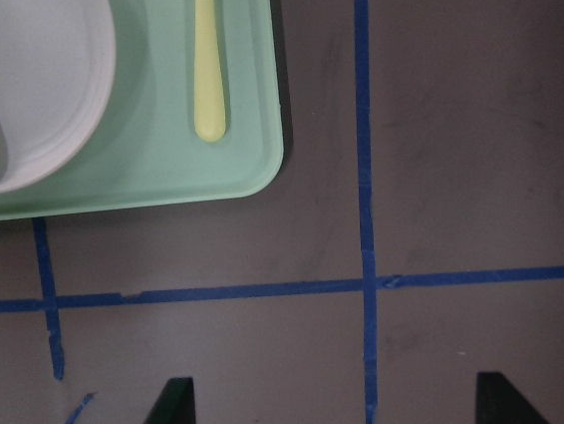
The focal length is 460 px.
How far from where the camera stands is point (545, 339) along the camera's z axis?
358 mm

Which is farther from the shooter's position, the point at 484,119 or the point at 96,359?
the point at 96,359

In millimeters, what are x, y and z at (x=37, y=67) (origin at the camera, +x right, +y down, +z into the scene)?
(-169, -100, 327)

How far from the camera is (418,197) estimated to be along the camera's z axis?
342 mm

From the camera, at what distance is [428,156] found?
0.34m

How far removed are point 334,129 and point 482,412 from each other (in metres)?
0.23

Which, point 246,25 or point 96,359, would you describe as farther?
point 96,359

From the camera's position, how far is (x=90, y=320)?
0.36m

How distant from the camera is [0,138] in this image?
1.097ft

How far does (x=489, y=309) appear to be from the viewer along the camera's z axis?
0.35 metres

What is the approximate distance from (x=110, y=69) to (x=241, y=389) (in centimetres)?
25.5

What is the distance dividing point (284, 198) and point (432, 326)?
15.4cm

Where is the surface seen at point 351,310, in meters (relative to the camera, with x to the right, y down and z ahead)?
(0.054, 0.076, 0.355)

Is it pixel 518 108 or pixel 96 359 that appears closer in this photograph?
pixel 518 108

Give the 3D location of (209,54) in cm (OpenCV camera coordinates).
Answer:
(-4.9, -10.8, 32.0)

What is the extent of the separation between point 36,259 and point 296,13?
0.26 meters

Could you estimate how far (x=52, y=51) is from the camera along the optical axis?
325 mm

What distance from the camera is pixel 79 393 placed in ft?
1.21

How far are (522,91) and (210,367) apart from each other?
0.31 meters

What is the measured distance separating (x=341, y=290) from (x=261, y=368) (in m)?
0.09

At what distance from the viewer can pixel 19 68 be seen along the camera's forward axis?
12.85 inches
